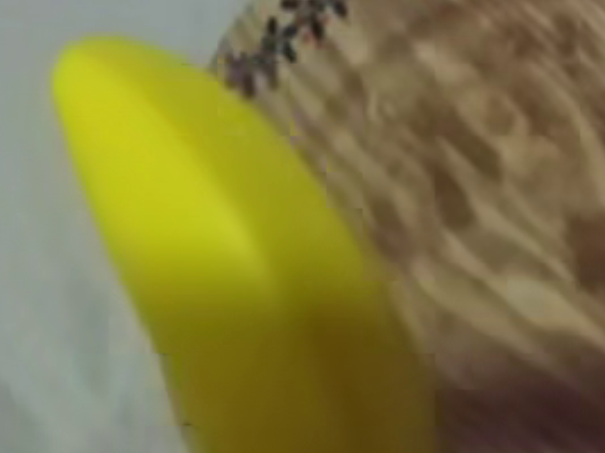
In the actual world, pixel (408,281) is how far from pixel (497,184)?
approx. 5.0 cm

In the actual world, pixel (39,254) is how far from pixel (515,275)?
approx. 21.8 cm

In the actual world, pixel (50,397) is how far from pixel (513,28)?
approx. 26.4 cm

